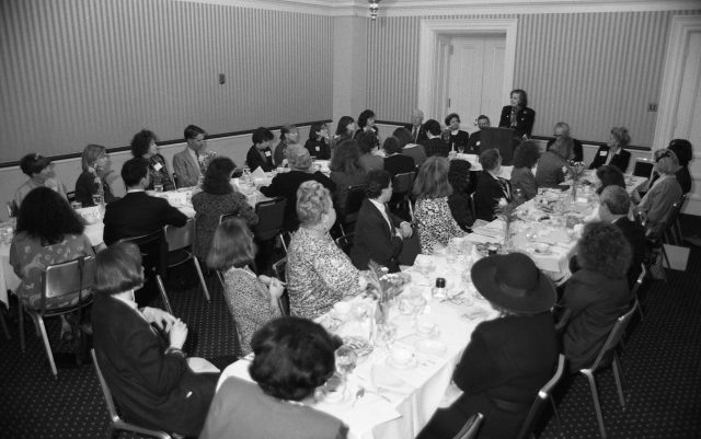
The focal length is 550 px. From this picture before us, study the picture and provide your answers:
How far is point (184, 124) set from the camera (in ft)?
28.1

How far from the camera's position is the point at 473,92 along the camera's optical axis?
429 inches

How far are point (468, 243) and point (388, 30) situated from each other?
7879 millimetres

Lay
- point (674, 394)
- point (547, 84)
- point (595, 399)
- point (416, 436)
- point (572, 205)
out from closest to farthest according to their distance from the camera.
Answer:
point (416, 436), point (595, 399), point (674, 394), point (572, 205), point (547, 84)

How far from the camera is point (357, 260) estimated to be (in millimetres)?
4438

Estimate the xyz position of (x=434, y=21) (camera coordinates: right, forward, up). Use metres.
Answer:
(1.59, 10.49, 3.77)

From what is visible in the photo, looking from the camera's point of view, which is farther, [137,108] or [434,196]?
[137,108]

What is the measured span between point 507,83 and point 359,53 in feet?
10.3

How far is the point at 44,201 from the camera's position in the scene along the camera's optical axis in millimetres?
3930

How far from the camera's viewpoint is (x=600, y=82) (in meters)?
9.16

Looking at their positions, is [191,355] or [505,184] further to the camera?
[505,184]

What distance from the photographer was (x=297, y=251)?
3.48 m

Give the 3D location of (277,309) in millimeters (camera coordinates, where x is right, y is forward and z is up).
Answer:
(-430, 3254, -530)

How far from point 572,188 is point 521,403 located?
4.15m

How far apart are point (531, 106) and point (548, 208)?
15.8 ft

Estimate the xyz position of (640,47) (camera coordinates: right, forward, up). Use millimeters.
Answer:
(4609, 8773, 2736)

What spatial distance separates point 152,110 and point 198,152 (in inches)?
66.8

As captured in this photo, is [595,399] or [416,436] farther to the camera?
[595,399]

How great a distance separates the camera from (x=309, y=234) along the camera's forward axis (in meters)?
3.50

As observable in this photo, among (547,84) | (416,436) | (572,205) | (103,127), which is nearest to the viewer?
(416,436)

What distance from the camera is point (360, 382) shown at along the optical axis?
2559 millimetres

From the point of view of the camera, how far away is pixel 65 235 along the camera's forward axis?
160 inches

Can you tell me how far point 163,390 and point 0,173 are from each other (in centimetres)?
520
